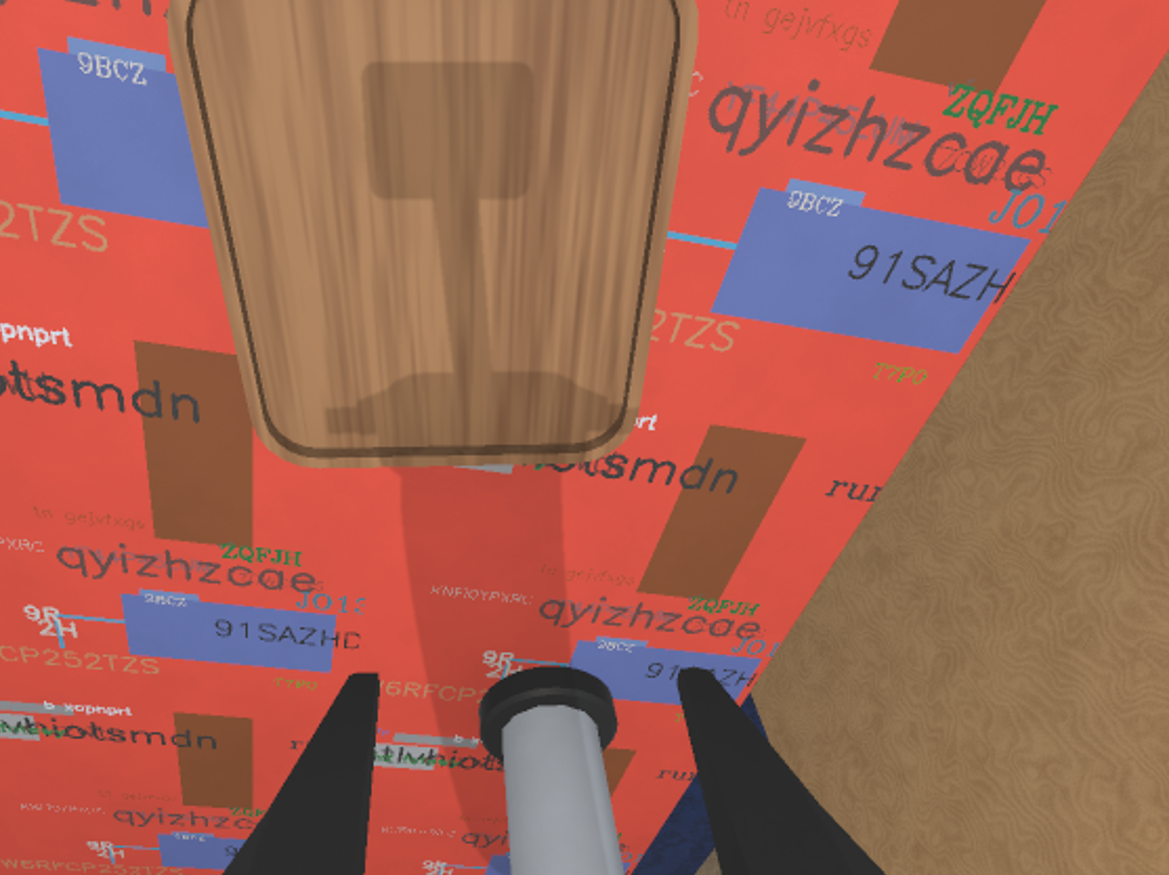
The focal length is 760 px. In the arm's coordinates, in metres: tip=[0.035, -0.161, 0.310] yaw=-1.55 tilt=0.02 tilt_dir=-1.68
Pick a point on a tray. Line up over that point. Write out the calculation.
Tray: at (437, 194)
Spot straight below the gripper: (478, 221)
Gap right in the image: about -0.016 m
Gap up in the image: about 0.010 m
Image right, in the arm's axes = (cos(yaw), sin(yaw)) = (cos(-1.55), sin(-1.55)) = (0.021, -1.000)
Image up, in the arm's axes = (-sin(yaw), cos(yaw)) = (1.000, 0.021)
Move = gap right * image right + gap up * image up = -0.016 * (0.021, -1.000) + 0.010 * (1.000, 0.021) = (0.010, 0.016) m
New position = tip + move = (0.035, -0.161) + (0.010, 0.016) = (0.045, -0.145) m
Distance to move = sqrt(0.010^2 + 0.016^2) = 0.019 m
Lined up before the move (within 0.02 m)? 0.019 < 0.02, so yes
